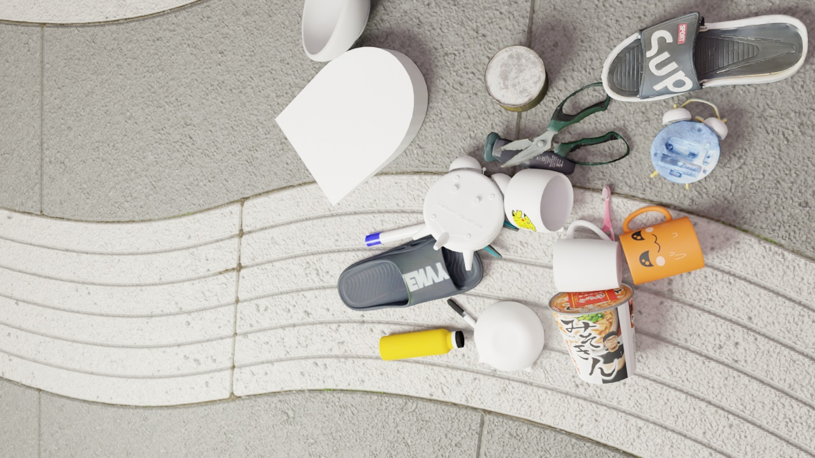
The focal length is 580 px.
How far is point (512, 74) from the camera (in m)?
0.853
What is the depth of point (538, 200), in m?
0.855
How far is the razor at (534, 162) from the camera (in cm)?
91.0
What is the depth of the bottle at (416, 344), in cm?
99.9
